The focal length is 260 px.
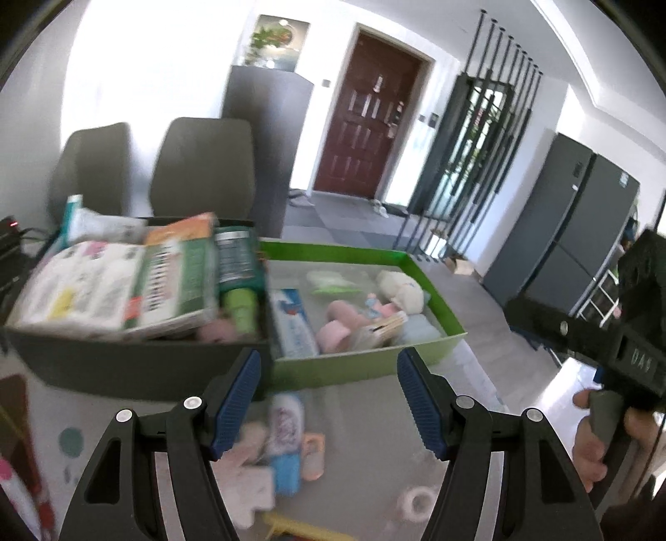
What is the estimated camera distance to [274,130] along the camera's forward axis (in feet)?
3.203

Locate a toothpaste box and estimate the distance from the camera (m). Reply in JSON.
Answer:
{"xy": [291, 323], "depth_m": 0.309}

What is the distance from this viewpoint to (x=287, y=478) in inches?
6.52

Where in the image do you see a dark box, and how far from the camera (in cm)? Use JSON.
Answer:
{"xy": [125, 366], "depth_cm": 15.0}

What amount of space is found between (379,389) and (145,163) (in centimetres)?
124.1

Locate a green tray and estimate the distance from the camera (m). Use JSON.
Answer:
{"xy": [358, 366], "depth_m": 0.270}

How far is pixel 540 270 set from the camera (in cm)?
157.6

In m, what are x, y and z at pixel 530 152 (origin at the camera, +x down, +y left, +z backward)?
(-1.150, -1.776, -1.526)

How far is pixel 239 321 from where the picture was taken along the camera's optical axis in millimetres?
187

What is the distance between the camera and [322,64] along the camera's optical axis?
1.869m

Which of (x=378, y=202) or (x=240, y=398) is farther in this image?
(x=378, y=202)

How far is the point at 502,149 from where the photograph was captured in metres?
1.691

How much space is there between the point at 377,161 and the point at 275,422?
3285 millimetres

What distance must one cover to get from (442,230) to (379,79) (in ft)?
6.357

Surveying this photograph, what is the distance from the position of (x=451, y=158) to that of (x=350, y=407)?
2299mm

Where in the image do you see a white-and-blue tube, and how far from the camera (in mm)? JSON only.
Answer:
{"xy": [285, 433], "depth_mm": 199}

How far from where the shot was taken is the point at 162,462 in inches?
6.10

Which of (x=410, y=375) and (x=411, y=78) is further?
(x=411, y=78)

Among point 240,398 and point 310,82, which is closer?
point 240,398

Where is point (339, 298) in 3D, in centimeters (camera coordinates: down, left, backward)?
(2.6, -0.9, -36.7)

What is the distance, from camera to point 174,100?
0.706m
